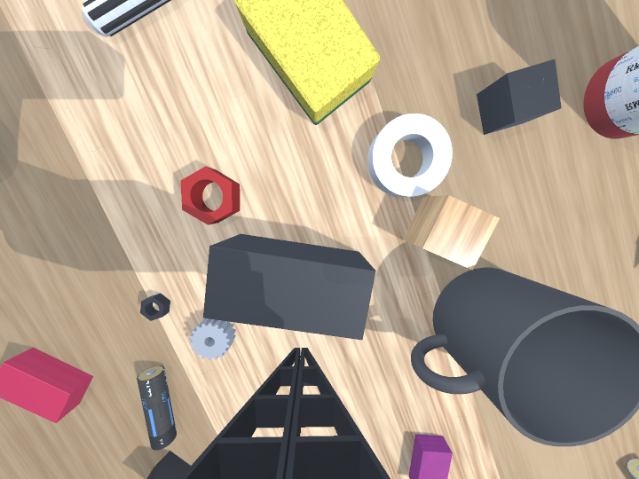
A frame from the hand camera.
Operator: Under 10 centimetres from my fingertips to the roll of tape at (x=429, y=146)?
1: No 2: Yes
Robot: 1: No
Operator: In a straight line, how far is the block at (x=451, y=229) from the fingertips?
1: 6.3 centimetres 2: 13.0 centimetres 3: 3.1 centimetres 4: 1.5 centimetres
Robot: 2: 13.0 centimetres
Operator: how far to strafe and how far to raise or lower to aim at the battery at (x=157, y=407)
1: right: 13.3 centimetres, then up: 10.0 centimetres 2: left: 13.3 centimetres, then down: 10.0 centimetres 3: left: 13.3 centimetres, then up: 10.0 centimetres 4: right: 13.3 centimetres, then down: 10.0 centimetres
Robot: 2: left: 13.3 centimetres, then down: 10.0 centimetres
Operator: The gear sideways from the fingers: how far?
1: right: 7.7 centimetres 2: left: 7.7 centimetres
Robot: 2: left: 7.7 centimetres
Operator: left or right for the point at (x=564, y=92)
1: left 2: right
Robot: 2: right
